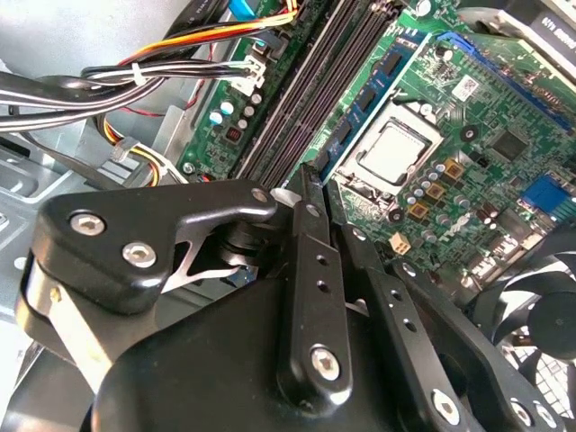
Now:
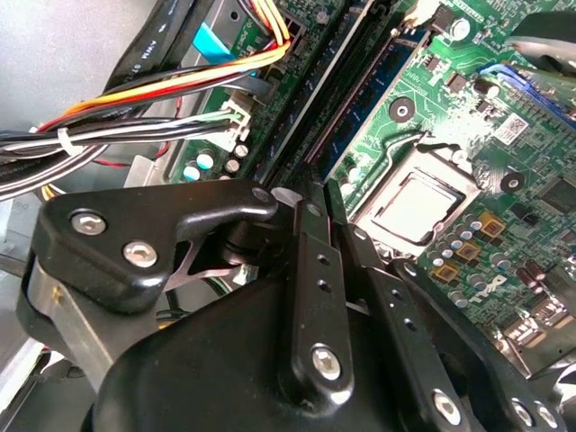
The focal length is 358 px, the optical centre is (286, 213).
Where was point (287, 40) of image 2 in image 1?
[295, 8]
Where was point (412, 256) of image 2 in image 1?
[391, 196]
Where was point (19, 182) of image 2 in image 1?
[100, 102]
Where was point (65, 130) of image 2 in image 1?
[137, 64]
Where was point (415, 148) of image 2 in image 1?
[391, 101]
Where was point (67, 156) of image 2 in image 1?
[135, 85]
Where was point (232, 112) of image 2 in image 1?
[252, 63]
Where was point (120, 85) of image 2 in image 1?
[178, 33]
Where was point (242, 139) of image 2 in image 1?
[258, 86]
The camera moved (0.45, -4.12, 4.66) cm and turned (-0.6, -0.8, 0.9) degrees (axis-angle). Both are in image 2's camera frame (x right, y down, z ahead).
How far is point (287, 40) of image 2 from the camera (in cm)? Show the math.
In image 1: (295, 8)
Lens distortion: small
Without the rotation = (295, 8) rotated by (0.6, 0.8, -0.9) degrees = (297, 3)
Disparity in y = 3 - 40 = -37 px
Pixels from centre = 3 - 213 = -210 px
Depth = (focal length * move down - pixels from centre * move ahead) / disparity = (358 * (-4.12) - (-210) * 4.66) / (-37) = (-1474.96 - (-978.6)) / (-37) = -496.36 / (-37) = 13.4 cm
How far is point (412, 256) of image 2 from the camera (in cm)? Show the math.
In image 1: (391, 196)
Lens distortion: small
Without the rotation = (391, 196) rotated by (0.6, 0.8, -0.9) degrees = (396, 190)
Disparity in y = 190 - 256 = -66 px
Pixels from centre = 190 - 213 = -23 px
Depth = (focal length * move down - pixels from centre * move ahead) / disparity = (358 * (-4.12) - (-23) * 4.66) / (-66) = (-1474.96 - (-107.18)) / (-66) = -1367.78 / (-66) = 20.7 cm
